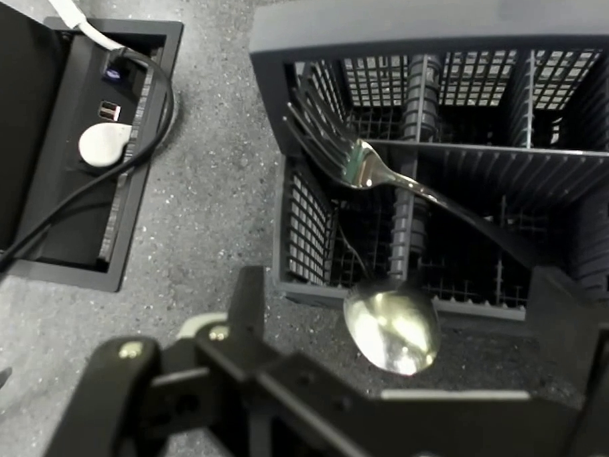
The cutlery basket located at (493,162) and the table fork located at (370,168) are 0.060 m apart.
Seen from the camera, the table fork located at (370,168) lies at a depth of 0.223 m.
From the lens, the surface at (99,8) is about 0.442 m away.
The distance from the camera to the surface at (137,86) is 0.417 m.
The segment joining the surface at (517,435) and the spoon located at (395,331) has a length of 0.109 m.
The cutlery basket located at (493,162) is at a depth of 0.231 m.
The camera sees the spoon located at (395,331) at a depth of 0.195 m.
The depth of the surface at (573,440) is 0.075 m.
